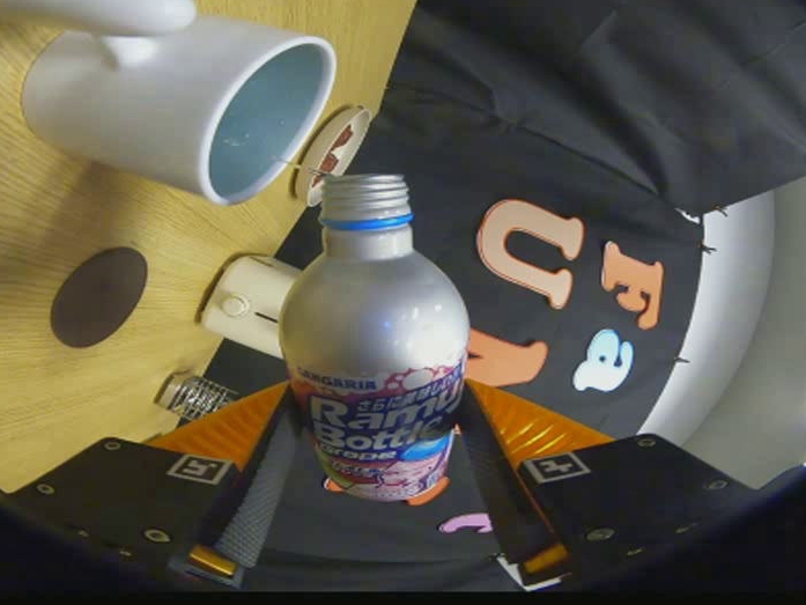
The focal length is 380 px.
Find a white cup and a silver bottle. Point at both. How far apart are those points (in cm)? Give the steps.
White cup: pixel (176, 100), depth: about 7.9 cm
Silver bottle: pixel (374, 331), depth: about 10.2 cm
Gap across the image: about 8.5 cm
Depth gap = 10.2 - 7.9 = 2.3 cm
Straight-line distance = sqrt(gap across the image^2 + depth gap^2) = sqrt(8.5^2 + 2.3^2) = 8.8 cm
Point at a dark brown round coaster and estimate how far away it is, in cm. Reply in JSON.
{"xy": [100, 297], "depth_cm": 20.5}
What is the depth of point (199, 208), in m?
0.30
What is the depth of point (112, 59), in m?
0.07
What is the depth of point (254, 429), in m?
0.10
